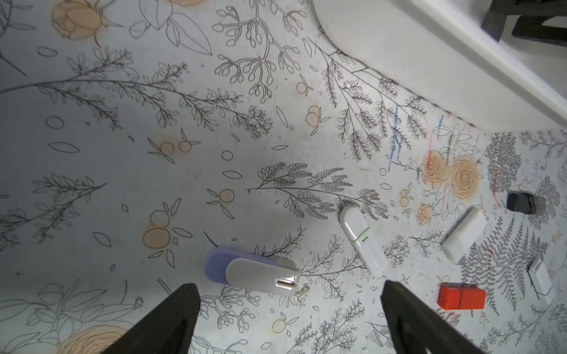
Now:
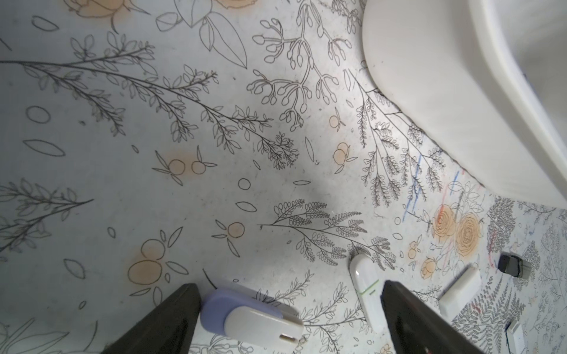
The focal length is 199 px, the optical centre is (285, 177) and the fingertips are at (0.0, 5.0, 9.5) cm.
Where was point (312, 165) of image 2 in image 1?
[287, 130]
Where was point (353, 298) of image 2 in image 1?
[349, 248]
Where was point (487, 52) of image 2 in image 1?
out of view
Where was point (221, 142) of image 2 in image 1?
[200, 122]
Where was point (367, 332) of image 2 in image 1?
[369, 279]
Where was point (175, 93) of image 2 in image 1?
[155, 87]
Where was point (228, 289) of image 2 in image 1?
[228, 246]
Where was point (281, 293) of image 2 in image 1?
[277, 248]
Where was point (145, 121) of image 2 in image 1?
[135, 115]
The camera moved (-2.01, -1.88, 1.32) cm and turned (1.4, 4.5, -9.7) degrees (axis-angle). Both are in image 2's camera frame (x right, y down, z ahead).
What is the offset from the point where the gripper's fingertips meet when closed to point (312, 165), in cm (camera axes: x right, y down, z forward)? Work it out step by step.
Same point in image 1: (287, 130)
Lens distortion: small
With the camera's turn undone = (287, 130) rotated by (-1.4, -4.5, 9.7) degrees = (279, 135)
Parallax in x = 279 − 312 = -33 px
Pixels from centre = 279 − 285 = -6 px
Depth = (focal length × move right − pixels from centre × move ahead) / parallax = (199 × (-2.01) − (-6) × 1.32) / (-33) = (-399.99 − (-7.92)) / (-33) = -392.07 / (-33) = 11.9 cm
Right of the camera = (x − centre x) × depth / focal length = (312 − 285) × 11.9 / 199 = 1.6 cm
Down from the camera = (y − centre y) × depth / focal length = (165 − 177) × 11.9 / 199 = -0.7 cm
Offset = (right, down, depth) − fingertips = (1.6, -0.7, 11.9) − (0.0, 5.0, 9.5) = (1.6, -5.7, 2.4) cm
Is that point where the fingertips would close? no
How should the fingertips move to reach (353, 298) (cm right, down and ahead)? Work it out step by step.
Same point in image 1: (349, 248)
Lens distortion: small, but non-square pixels can throw off triangulation
Depth by eye ≈ 13.8 cm
Right of the camera ≈ 4.7 cm
Down from the camera ≈ 7.9 cm
Offset = (right, down, depth) − fingertips = (4.7, 7.9, 13.8) − (0.0, 5.0, 9.5) = (4.7, 2.9, 4.3) cm
Is that point where the fingertips would close? no
